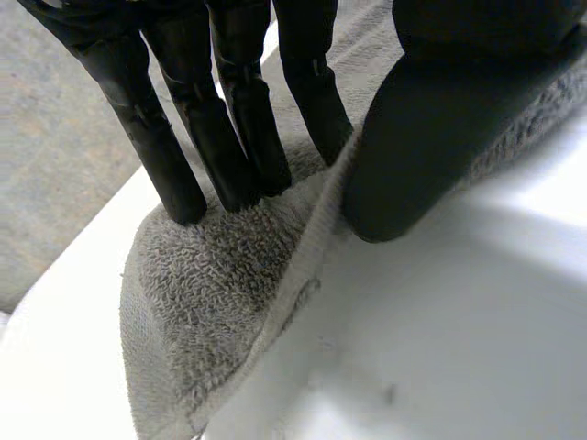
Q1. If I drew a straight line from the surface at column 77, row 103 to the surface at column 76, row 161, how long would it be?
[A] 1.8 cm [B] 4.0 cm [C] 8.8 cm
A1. [C] 8.8 cm

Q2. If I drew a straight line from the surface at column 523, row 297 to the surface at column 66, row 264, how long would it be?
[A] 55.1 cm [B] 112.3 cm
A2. [A] 55.1 cm

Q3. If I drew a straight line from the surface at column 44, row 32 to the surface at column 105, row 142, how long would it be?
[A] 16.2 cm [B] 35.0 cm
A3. [A] 16.2 cm

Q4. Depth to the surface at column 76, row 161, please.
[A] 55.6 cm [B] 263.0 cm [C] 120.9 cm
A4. [A] 55.6 cm

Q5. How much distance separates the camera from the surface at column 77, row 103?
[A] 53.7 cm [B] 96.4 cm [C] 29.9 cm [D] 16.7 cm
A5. [A] 53.7 cm

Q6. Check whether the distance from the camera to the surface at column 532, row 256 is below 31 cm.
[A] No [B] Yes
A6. [B] Yes

